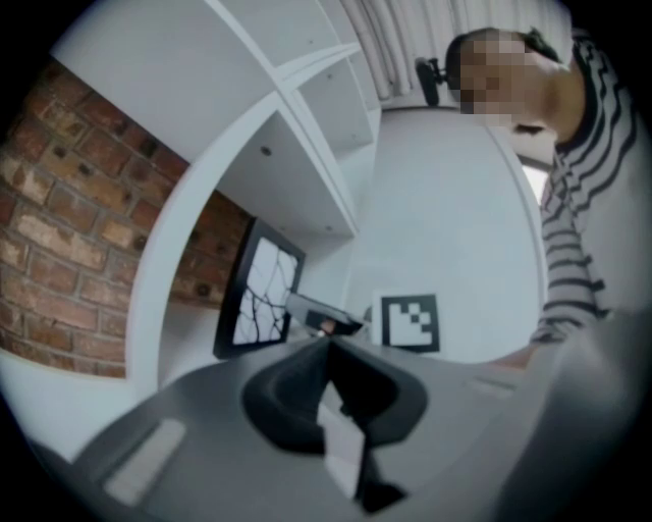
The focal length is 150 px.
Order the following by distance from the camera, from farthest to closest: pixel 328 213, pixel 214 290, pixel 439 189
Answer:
pixel 439 189, pixel 214 290, pixel 328 213

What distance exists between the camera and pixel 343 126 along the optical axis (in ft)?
1.21

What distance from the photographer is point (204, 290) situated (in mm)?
326

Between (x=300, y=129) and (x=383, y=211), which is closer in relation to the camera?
(x=300, y=129)

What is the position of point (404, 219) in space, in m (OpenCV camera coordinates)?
(0.431, -0.230, 0.790)

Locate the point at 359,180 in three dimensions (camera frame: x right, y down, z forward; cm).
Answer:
(8.2, -20.9, 37.1)

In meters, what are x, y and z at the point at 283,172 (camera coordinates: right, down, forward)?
(-0.058, -0.118, 0.185)

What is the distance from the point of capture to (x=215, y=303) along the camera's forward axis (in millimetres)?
354

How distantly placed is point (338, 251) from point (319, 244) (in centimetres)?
5.3

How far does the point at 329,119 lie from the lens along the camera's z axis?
35.3 cm

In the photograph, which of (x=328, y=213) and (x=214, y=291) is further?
(x=214, y=291)

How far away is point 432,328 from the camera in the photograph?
10.9cm

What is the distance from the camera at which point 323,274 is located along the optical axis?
0.32 meters

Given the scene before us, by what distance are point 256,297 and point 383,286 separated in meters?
0.67

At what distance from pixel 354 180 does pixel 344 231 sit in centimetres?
17.1

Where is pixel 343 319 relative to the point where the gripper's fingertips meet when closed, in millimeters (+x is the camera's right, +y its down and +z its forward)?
(9, 8, 43)

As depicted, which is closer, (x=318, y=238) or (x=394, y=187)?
(x=318, y=238)

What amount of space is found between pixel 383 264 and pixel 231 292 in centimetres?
73.3

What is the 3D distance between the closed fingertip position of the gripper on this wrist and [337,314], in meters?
0.05

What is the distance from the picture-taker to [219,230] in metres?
0.34

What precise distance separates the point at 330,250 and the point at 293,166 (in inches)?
7.55

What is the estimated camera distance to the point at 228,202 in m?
0.35

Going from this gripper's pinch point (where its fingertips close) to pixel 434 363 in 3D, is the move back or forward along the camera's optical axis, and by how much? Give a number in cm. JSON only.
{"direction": "back", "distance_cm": 5.3}

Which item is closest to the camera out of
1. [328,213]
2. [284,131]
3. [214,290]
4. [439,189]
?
[284,131]

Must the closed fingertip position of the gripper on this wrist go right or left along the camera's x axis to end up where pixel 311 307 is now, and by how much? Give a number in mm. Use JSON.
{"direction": "left", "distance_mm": 27}

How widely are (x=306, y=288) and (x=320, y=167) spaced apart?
23.6 cm

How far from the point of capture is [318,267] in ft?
1.09
